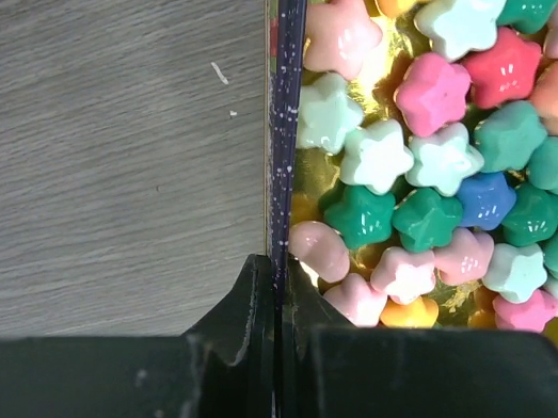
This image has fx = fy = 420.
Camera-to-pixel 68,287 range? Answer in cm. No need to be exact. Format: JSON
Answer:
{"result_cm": 21}
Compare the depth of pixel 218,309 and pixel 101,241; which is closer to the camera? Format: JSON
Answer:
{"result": "pixel 218,309"}
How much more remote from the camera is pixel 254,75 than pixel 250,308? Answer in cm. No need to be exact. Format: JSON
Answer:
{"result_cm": 9}
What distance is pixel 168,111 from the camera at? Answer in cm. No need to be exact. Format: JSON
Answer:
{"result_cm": 19}
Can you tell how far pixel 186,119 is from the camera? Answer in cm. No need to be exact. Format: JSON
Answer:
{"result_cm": 19}
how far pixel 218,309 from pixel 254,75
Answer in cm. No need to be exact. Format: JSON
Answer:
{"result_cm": 12}
